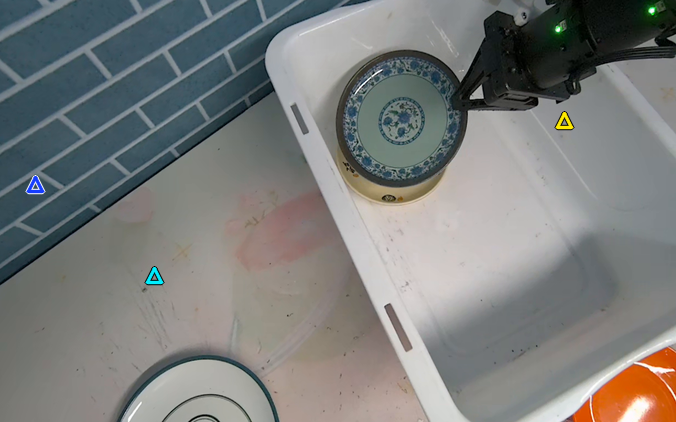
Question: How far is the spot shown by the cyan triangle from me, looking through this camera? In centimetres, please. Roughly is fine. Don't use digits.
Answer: forty-eight centimetres

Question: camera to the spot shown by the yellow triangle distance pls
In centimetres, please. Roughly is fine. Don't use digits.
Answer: forty-three centimetres

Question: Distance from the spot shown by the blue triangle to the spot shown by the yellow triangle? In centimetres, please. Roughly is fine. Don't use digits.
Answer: sixty-two centimetres

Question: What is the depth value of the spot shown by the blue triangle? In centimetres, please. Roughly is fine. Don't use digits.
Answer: forty-six centimetres

